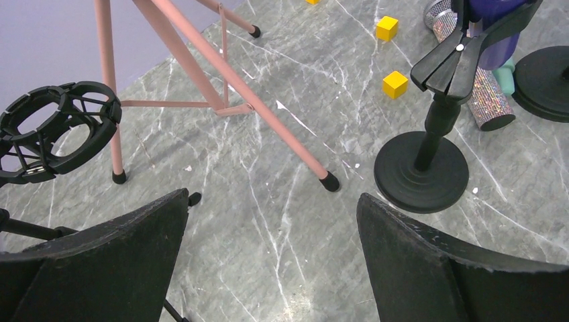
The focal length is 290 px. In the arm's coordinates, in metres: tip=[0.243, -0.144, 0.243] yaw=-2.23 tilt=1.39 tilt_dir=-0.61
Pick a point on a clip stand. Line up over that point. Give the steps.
Clip stand: pixel (421, 167)
Spot straight below the gripper: (322, 268)
Offset right in the picture ≈ 0.127 m
Offset up in the picture ≈ 0.107 m
Picture right, in the arm's axes = (cos(yaw), sin(yaw)) = (cos(-2.23), sin(-2.23)) = (-0.612, -0.790)
Picture up, in the arm's axes = (-sin(yaw), cos(yaw)) = (0.790, -0.612)
Move = offset right × picture right + offset up × picture up = 0.127 × (-0.612, -0.790) + 0.107 × (0.790, -0.612) = (0.007, -0.166) m
Target = tip + move = (0.243, -0.144) + (0.007, -0.166) = (0.250, -0.310) m
Distance to move = √(0.007² + (-0.166)²) = 0.166 m
Lined up to begin with (within 0.02 m)? 0.166 ≥ 0.02, so no
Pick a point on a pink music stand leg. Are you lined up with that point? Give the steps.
Pink music stand leg: pixel (109, 66)
Spot straight below the gripper: (322, 268)
Offset right in the picture ≈ -0.207 m
Offset up in the picture ≈ 0.189 m
Picture right, in the arm's axes = (cos(yaw), sin(yaw)) = (cos(-2.23), sin(-2.23)) = (-0.612, -0.790)
Picture up, in the arm's axes = (-sin(yaw), cos(yaw)) = (0.790, -0.612)
Move = offset right × picture right + offset up × picture up = -0.207 × (-0.612, -0.790) + 0.189 × (0.790, -0.612) = (0.276, 0.048) m
Target = tip + move = (0.243, -0.144) + (0.276, 0.048) = (0.519, -0.096) m
Distance to move = √(0.276² + 0.048²) = 0.280 m
Lined up (within 0.02 m)? 0.280 ≥ 0.02, so no
